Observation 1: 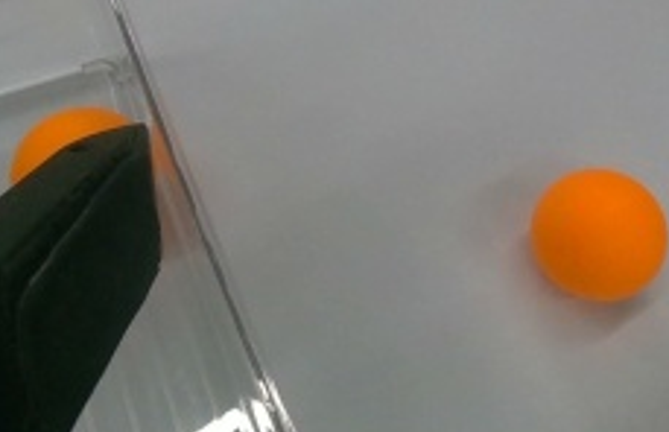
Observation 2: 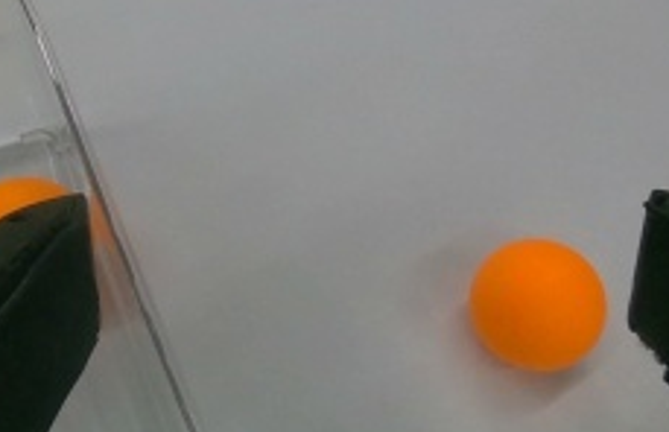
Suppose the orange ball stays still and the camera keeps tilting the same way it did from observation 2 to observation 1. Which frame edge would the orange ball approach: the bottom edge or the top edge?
The top edge.
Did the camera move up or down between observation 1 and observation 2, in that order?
Up.
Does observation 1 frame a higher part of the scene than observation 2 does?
No.
